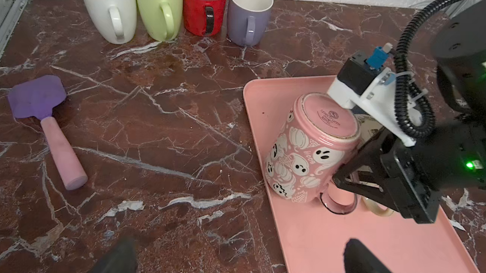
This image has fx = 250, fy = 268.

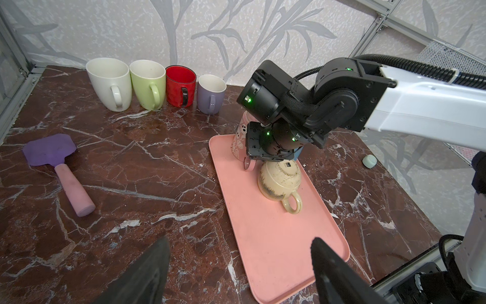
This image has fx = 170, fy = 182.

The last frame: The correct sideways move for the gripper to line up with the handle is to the left.
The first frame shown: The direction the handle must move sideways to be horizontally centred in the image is right.
